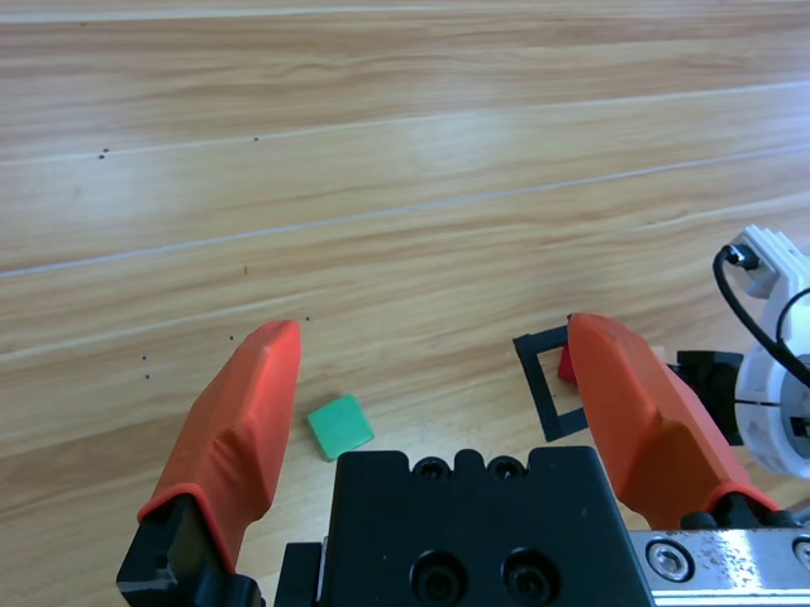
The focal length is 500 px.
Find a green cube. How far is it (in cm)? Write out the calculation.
Pixel: (339, 426)
Opposite edges: (316, 439), (364, 415)
Span in the image = √((364 − 316)² + (439 − 415)²) = 54 px
True span ≈ 4.3 cm
Distance = focal length × true span ÷ span in the image = 500 × 4.3 ÷ 54 = 39.8 cm
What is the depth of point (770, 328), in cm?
30.1
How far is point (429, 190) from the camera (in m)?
0.514
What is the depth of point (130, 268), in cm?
42.2
